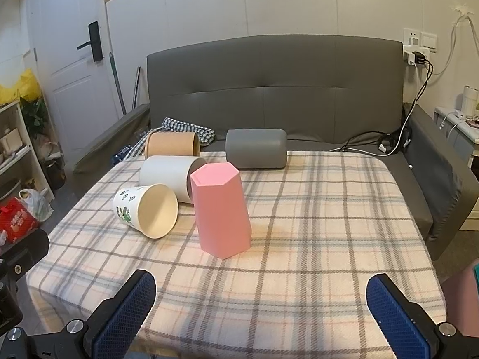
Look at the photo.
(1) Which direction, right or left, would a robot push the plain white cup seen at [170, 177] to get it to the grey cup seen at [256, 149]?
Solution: right
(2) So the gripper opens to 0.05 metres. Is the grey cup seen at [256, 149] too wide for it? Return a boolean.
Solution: True
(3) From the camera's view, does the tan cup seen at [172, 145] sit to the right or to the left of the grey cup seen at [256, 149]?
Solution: left
